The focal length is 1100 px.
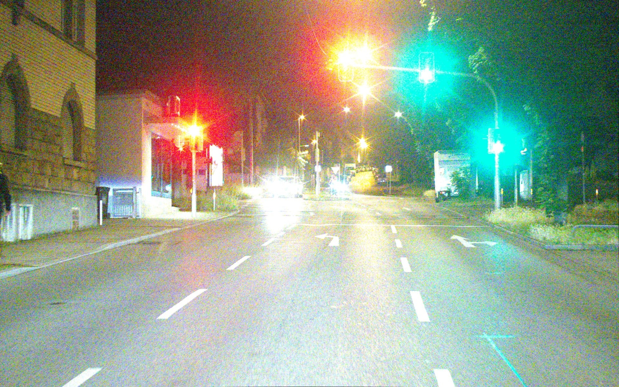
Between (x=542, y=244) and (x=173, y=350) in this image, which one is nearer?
(x=173, y=350)

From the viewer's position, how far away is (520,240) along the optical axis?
26938 millimetres

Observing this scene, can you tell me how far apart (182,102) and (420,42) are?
3605cm

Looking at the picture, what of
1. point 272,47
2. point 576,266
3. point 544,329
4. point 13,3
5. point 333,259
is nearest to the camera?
point 544,329

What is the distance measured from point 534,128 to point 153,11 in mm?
20962

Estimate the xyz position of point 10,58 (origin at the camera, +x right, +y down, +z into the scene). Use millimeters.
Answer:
(-6075, -2661, 22606)

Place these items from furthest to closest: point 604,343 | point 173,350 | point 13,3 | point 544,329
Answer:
1. point 13,3
2. point 544,329
3. point 604,343
4. point 173,350

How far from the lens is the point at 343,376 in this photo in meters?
8.66

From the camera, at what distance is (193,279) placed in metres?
16.5

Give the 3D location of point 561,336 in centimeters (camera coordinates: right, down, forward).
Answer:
(249, 143, 1083)

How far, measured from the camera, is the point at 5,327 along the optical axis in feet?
36.7

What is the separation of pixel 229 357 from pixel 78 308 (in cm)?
391

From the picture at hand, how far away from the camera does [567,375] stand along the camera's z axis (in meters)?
8.63

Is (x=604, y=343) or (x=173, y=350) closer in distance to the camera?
(x=173, y=350)

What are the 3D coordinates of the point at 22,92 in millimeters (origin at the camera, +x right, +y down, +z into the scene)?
(-6198, -2093, 24057)

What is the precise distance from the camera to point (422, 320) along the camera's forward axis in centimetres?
1203

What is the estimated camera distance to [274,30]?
46.9 metres

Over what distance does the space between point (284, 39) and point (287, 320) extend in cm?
3644

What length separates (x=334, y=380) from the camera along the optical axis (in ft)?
27.4

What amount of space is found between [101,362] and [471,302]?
19.4 feet

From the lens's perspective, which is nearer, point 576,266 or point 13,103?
point 576,266

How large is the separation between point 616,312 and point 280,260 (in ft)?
27.7

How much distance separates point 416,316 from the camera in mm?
12369
